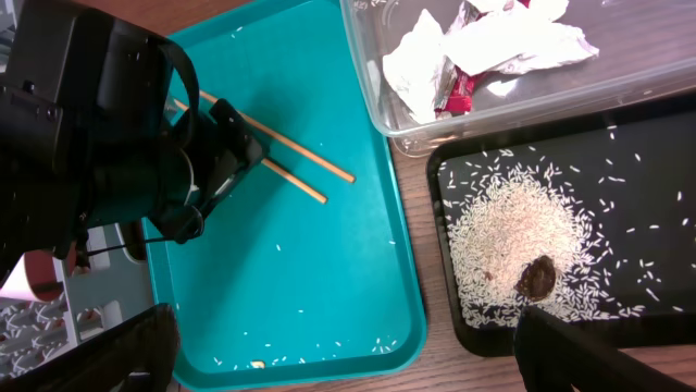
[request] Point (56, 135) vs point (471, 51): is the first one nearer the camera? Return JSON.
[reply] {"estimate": true}
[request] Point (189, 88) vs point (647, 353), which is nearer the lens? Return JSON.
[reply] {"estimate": "point (189, 88)"}
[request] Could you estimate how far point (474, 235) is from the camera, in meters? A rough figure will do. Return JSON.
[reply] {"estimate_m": 0.34}
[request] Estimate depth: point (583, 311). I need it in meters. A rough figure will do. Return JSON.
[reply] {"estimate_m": 0.31}
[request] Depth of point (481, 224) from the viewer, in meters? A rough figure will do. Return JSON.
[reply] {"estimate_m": 0.33}
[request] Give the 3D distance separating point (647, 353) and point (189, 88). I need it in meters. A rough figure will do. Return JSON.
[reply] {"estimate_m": 0.42}
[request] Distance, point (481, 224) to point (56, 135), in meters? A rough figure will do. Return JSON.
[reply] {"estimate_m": 0.32}
